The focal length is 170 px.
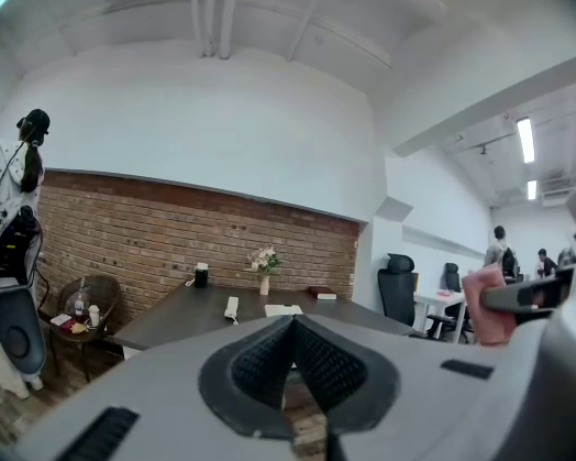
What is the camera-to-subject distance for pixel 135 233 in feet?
3.19

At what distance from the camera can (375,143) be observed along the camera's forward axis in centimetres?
151.5

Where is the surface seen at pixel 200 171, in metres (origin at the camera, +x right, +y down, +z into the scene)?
(-0.599, -0.408, 1.026)

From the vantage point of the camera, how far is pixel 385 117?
4.662ft

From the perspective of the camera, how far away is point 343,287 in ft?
4.74

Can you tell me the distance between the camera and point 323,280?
1.39 m

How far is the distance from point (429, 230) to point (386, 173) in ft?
3.96

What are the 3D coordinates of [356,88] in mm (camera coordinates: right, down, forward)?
(852, -1780, 1602)

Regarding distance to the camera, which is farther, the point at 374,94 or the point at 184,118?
the point at 374,94

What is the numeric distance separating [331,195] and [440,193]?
212.9 centimetres

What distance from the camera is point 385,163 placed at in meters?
1.28

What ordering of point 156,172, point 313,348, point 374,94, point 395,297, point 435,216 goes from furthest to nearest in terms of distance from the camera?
point 435,216 → point 374,94 → point 395,297 → point 156,172 → point 313,348

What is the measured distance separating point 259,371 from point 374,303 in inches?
61.19

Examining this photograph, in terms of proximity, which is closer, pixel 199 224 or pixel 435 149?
pixel 199 224

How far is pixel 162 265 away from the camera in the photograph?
1.02 meters

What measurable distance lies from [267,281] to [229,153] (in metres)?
0.94

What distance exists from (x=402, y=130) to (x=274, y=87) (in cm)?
125.4

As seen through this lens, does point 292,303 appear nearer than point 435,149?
Yes

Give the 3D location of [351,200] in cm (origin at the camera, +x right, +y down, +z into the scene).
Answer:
(55.3, -26.1, 138.1)

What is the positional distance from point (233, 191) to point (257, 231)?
348 millimetres

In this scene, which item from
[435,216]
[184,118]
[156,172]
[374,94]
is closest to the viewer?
[156,172]

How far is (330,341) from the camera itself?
6.7 cm

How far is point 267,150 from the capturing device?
1.18 meters
